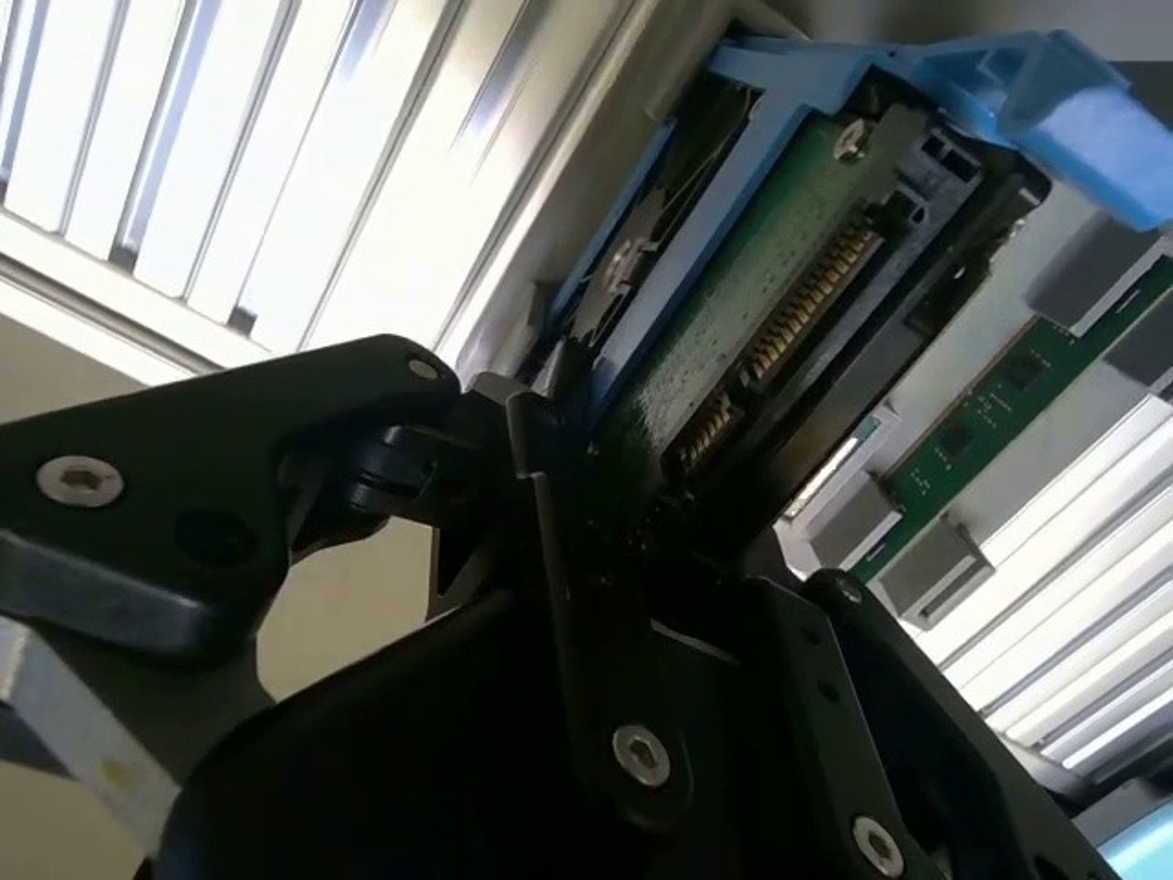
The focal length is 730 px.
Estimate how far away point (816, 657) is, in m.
0.092
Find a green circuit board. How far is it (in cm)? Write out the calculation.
Pixel: (1040, 365)
Opposite edges: (978, 382), (1023, 428)
Size in the image = sqrt((1023 - 978)^2 + (428 - 382)^2) = 64 px
Real size: about 2.1 cm
Depth = focal length * real size / size in the image = 730 * 2.1 / 64 = 24.0 cm
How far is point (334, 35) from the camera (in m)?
0.203
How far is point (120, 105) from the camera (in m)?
0.213
